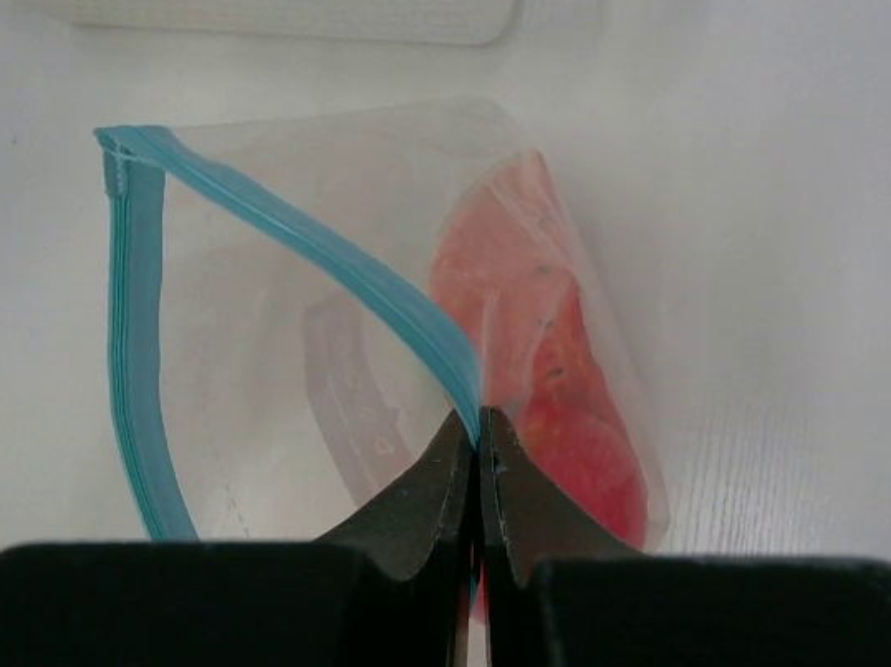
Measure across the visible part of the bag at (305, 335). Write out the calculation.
Real size ≈ 26.1 cm
Edges: (110, 346), (611, 319)
Size in the image = sqrt((611 - 110)^2 + (346 - 319)^2) = 502 px
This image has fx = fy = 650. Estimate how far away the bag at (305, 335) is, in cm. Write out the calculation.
Distance = focal length * real size / size in the image = 650 * 26.1 / 502 = 33.8 cm
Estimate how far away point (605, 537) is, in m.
0.08
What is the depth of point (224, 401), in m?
0.33
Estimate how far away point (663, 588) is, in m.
0.03
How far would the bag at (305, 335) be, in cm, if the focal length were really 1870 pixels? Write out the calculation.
Distance = focal length * real size / size in the image = 1870 * 26.1 / 502 = 97.2 cm
